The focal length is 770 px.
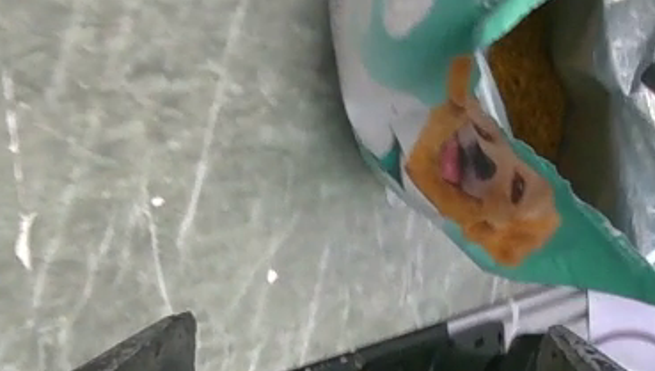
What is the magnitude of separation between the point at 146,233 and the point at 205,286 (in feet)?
0.187

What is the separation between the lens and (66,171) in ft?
1.499

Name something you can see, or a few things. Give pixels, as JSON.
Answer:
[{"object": "open bag", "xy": [501, 80]}]

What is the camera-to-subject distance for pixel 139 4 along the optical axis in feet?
1.610

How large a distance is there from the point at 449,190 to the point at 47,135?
0.228 m

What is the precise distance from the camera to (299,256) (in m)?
0.578

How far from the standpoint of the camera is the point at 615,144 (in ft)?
1.089

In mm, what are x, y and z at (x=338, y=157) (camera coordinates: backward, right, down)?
(-607, 10, -21)

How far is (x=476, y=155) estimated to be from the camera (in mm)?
377

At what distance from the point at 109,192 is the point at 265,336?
15.7 cm

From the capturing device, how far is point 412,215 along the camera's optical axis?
668 millimetres

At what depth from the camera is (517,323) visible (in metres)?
0.782

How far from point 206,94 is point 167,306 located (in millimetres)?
141

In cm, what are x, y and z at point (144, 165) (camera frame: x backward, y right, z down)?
(-49.2, -11.2, -1.1)

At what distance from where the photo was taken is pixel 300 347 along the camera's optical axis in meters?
0.577
